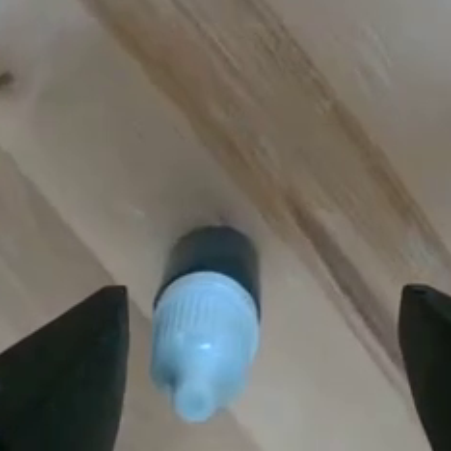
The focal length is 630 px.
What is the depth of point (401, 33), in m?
0.114
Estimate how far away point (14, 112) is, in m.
0.124
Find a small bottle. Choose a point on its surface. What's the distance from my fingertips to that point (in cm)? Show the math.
Where the fingertips would meet: at (279, 321), depth ≈ 10.9 cm
Small bottle: at (207, 305), depth ≈ 9.8 cm
Ahead = object depth - fingertip depth = 9.8 - 10.9 = -1.1 cm
Right of the fingertips ≈ -1.2 cm
Down from the fingertips ≈ -0.4 cm
Straight-line distance = √(ahead² + right² + down²) = √((-1.1)² + (-1.2)² + (-0.4)²) = 1.7 cm
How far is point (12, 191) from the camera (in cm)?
12.8
